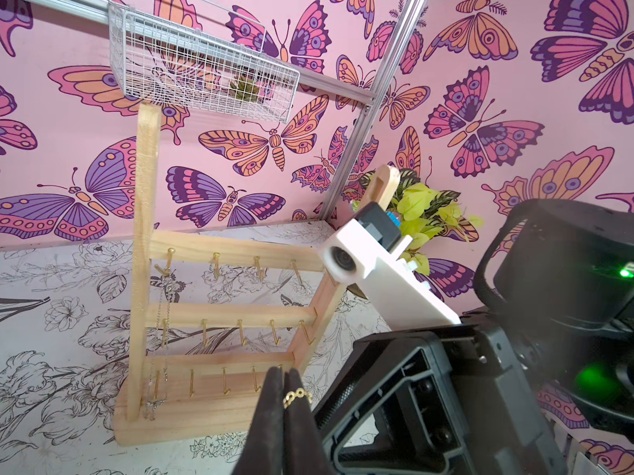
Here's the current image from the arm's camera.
How far away does the small gold hooks at pixel (216, 261) sit from the point where this was shot in inches?

9.7 inches

I'd like to know which is nearer the camera: the surface at (30, 207) or the surface at (123, 18).

The surface at (123, 18)

Nearer to camera: the surface at (319, 98), or the surface at (138, 311)?

The surface at (138, 311)

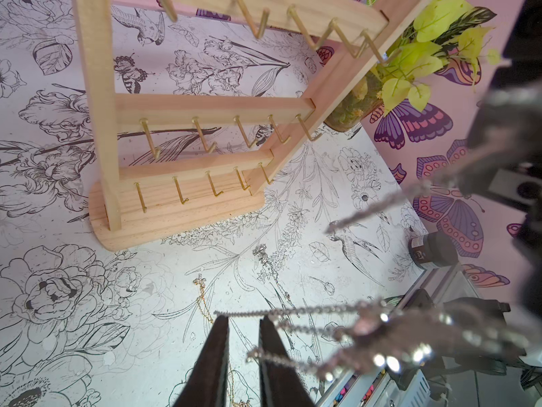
How far away does the surface at (232, 198) sit from the point where this was shot in inches?

14.1 inches

I'd like to know which is nearer the camera: the surface at (151, 122) or the surface at (180, 91).

The surface at (151, 122)

Nearer to camera: the table at pixel (37, 197), or the surface at (440, 201)?

The table at pixel (37, 197)

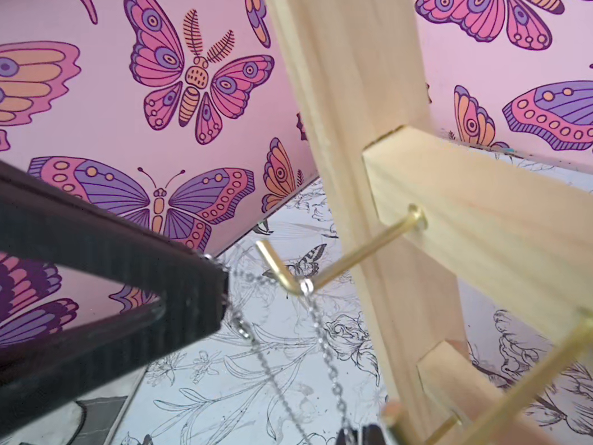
How far away does the surface at (537, 43) sit from the point where this was shot in inches?

16.6 inches

I'd like to know which is nearer the camera: the surface at (281, 367) or the jewelry display stand at pixel (342, 49).

The jewelry display stand at pixel (342, 49)

Nearer to camera: the surface at (126, 180), or the surface at (366, 30)?

The surface at (366, 30)

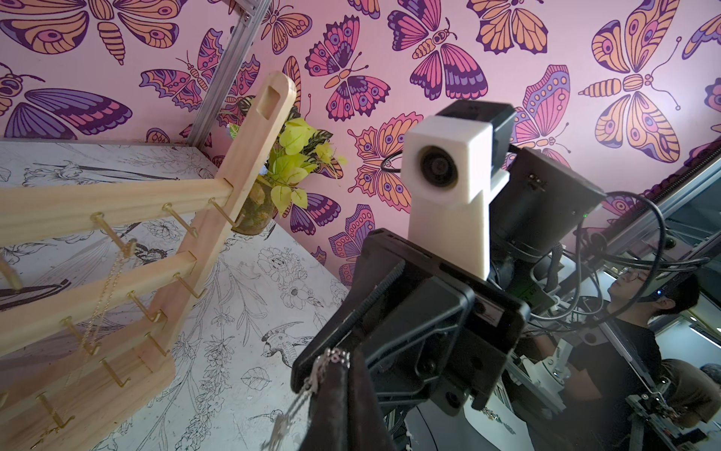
How far away does the surface at (173, 332) sit from the point where this was shot in inches?

11.4 inches

I'd like to know which is nearer the camera: the surface at (232, 39) or the surface at (620, 103).

The surface at (620, 103)

Nearer to camera: the surface at (521, 135), or the surface at (170, 409)?

The surface at (170, 409)

